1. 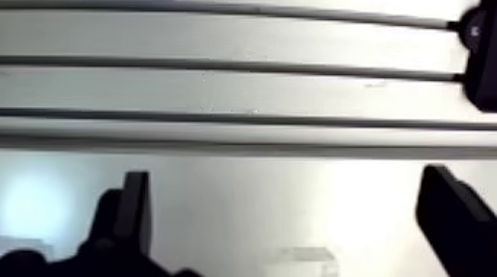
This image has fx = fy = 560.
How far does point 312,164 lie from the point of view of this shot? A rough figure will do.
51cm
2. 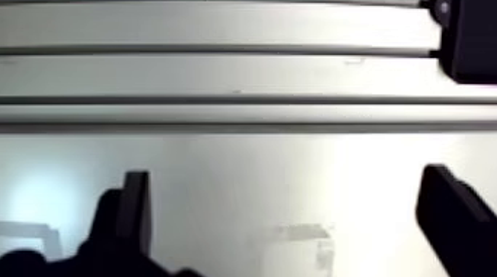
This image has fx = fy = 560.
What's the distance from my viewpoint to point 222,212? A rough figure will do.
57cm
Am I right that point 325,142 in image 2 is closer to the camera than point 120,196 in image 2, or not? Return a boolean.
False
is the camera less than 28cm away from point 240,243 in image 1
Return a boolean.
False
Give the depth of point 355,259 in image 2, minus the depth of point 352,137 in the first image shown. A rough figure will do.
10cm
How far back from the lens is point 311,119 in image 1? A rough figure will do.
51cm
